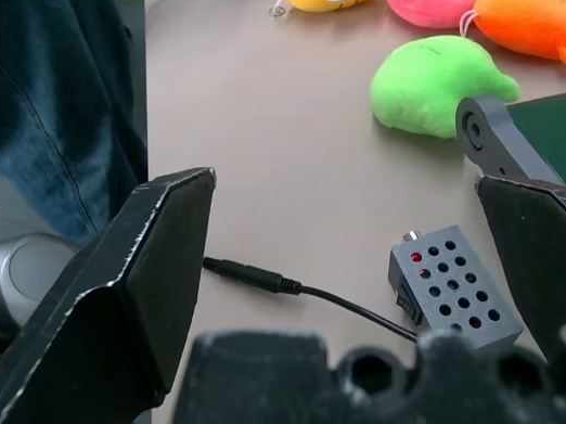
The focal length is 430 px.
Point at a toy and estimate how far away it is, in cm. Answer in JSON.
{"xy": [420, 85], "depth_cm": 28.9}
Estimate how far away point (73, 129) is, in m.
0.663
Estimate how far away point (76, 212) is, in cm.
73.7
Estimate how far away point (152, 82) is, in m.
0.389
